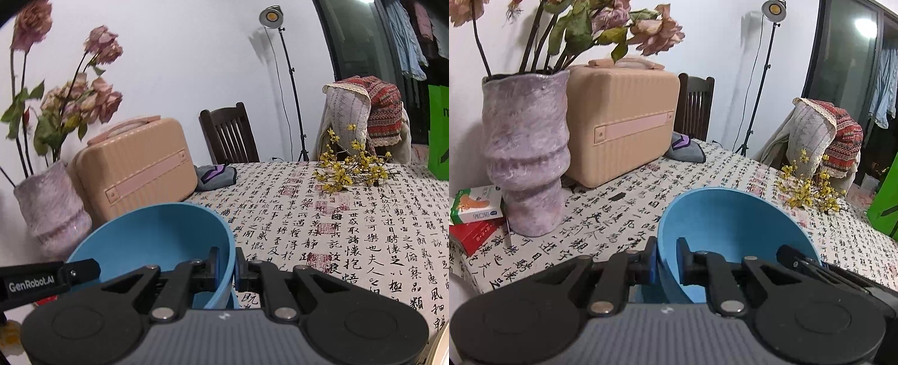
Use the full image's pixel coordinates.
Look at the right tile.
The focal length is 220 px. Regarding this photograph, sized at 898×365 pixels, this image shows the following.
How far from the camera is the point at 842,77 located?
1486 millimetres

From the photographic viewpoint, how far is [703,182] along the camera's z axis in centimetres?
57.6

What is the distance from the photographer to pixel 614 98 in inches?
14.98

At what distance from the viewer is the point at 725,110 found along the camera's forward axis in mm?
1858

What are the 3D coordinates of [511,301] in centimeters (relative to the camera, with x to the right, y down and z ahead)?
(-5.1, 3.7, 4.9)

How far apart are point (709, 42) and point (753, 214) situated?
45.82 inches

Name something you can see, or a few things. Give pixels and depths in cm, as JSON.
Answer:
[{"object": "blue bowl", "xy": [733, 224], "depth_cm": 23.0}, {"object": "patterned tablecloth", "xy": [622, 209], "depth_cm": 41.9}, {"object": "beige case", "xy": [622, 123], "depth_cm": 42.9}, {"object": "purple vase", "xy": [524, 155], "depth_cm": 23.2}]

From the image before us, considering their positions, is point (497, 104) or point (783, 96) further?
point (783, 96)

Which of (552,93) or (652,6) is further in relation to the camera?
(652,6)

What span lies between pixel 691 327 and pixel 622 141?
17.17 inches

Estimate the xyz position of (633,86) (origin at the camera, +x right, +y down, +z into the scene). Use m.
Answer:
(-0.078, -0.190, 0.409)

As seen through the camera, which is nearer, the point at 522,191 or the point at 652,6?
the point at 522,191

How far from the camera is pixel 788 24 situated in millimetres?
1372

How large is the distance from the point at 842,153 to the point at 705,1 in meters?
1.08

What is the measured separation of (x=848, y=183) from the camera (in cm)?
107.6

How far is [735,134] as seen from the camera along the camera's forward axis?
1943mm

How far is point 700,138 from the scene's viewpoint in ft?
4.28

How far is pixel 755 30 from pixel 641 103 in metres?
1.72
